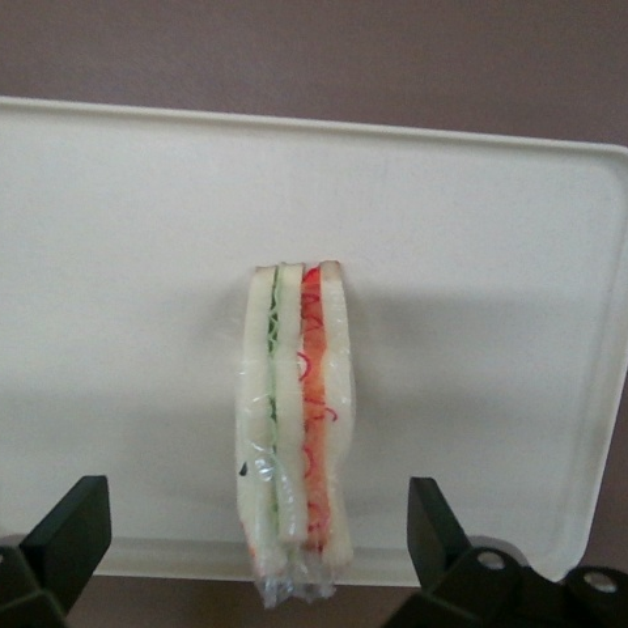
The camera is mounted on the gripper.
How distant is the tray located at [75, 262] from the gripper fingertips? A rough figure will do. Say it as you would aloud.
Answer:
seventeen centimetres
Would the gripper have to move left or right to meet the sandwich located at [298, 420]?
Answer:
right
Along the approach vector, what's the offset from the TCP to the sandwich located at [298, 420]? A rough figure will do. Say it as you would aloud.
Answer:
six centimetres
